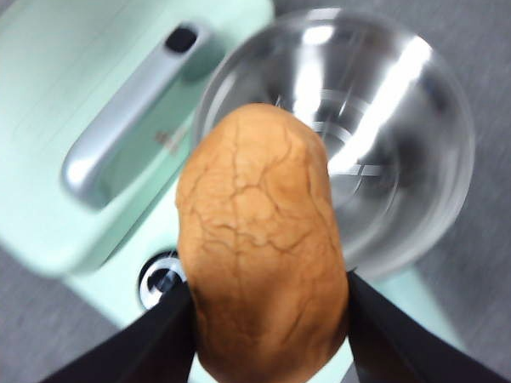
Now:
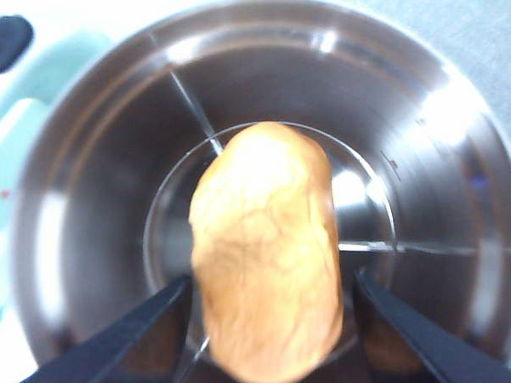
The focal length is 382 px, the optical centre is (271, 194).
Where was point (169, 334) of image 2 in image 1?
on the gripper
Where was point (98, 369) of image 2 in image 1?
on the gripper
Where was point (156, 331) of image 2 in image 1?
on the gripper
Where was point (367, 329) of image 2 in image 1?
on the gripper
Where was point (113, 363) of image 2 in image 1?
on the gripper
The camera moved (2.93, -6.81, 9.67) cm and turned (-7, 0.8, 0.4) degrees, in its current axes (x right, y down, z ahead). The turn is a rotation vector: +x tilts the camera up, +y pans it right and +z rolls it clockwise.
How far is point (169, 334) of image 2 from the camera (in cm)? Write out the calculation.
In image 1: it moves with the camera, so can't triangulate
Estimated depth ≈ 10.1 cm
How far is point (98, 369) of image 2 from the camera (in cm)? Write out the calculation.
In image 1: it moves with the camera, so can't triangulate
Estimated depth ≈ 7.2 cm
